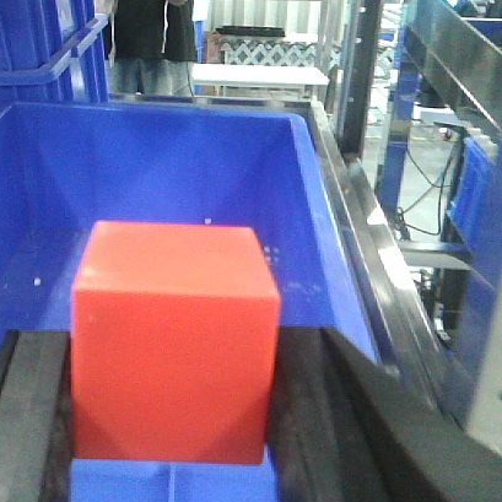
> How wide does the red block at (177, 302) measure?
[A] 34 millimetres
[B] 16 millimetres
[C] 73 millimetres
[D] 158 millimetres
A
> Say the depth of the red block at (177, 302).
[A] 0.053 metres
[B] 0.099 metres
B
